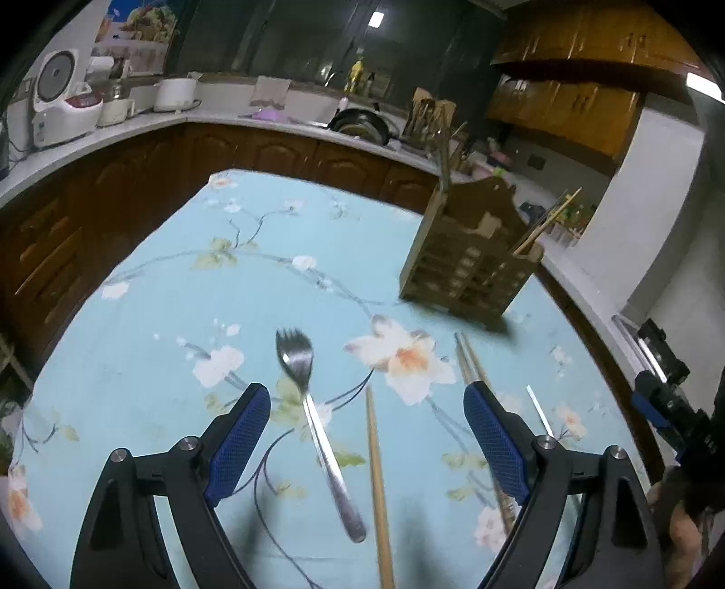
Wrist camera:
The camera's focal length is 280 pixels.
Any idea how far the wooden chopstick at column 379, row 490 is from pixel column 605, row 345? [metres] distance from the wooden chopstick at column 379, row 490 to pixel column 605, row 345 is roughly 0.632 m
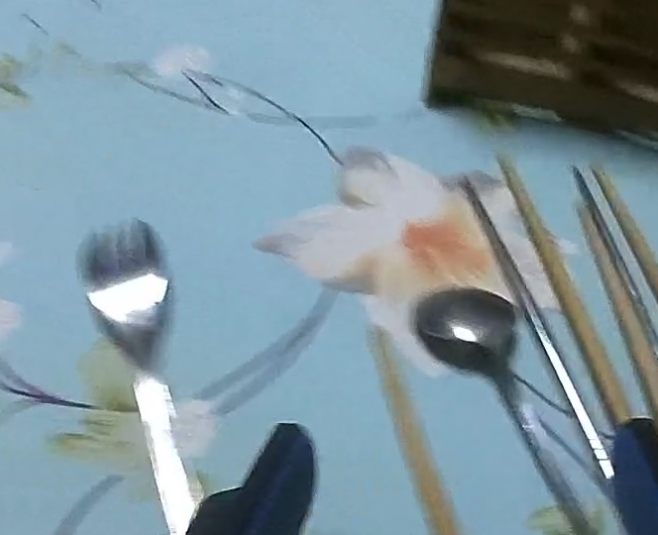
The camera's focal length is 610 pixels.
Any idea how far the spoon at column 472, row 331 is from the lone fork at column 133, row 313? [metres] distance from the spoon at column 472, row 331 to the lone fork at column 133, row 313 is roughly 0.113 m
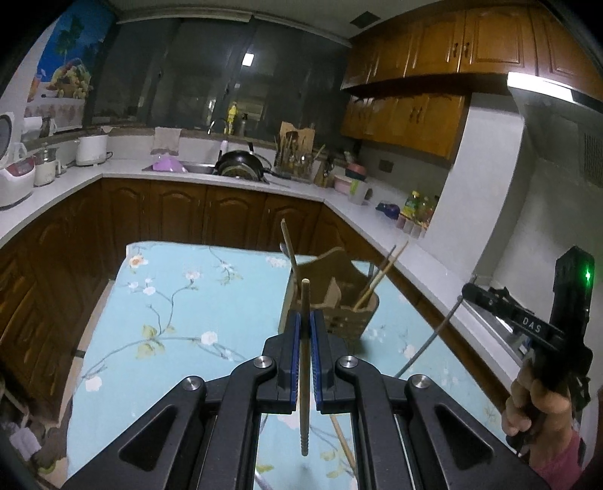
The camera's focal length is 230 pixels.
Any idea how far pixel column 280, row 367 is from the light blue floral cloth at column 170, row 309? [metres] distance from pixel column 280, row 367 to the light blue floral cloth at column 170, row 309 is roughly 0.426 m
